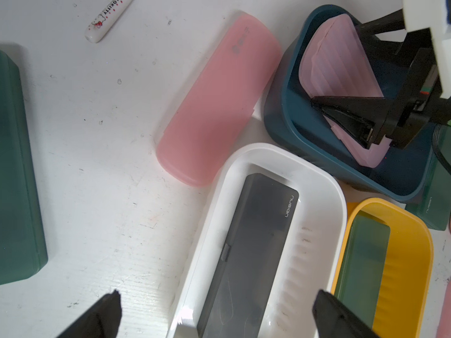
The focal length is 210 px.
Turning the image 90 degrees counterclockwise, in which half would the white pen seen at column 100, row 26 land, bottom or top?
bottom
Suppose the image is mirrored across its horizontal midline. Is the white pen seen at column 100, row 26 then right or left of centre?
left
